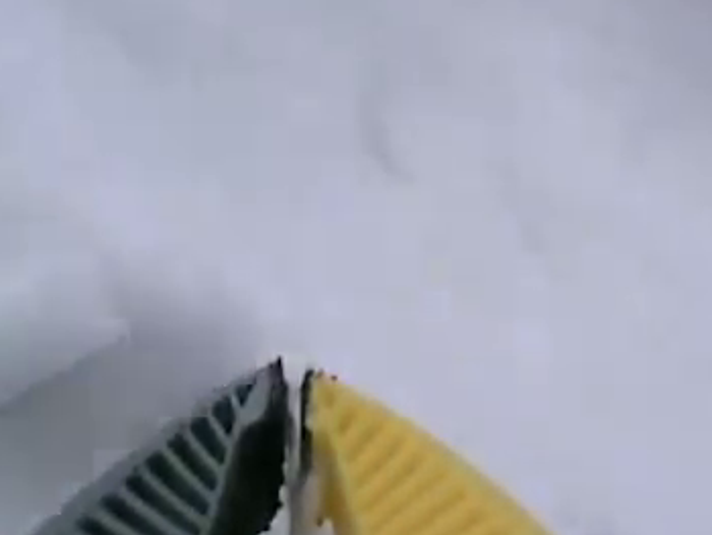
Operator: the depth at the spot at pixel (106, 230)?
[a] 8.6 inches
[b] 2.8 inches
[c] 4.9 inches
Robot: c
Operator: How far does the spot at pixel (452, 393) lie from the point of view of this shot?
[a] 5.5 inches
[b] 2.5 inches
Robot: a
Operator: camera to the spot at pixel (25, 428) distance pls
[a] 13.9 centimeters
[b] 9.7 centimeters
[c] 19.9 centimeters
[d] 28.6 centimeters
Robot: a
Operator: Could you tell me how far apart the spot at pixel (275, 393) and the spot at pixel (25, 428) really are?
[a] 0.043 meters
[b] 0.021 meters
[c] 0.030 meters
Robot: a
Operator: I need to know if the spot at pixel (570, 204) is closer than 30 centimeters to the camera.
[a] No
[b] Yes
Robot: b
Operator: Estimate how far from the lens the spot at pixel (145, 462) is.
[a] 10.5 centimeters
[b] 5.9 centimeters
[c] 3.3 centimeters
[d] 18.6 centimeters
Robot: a
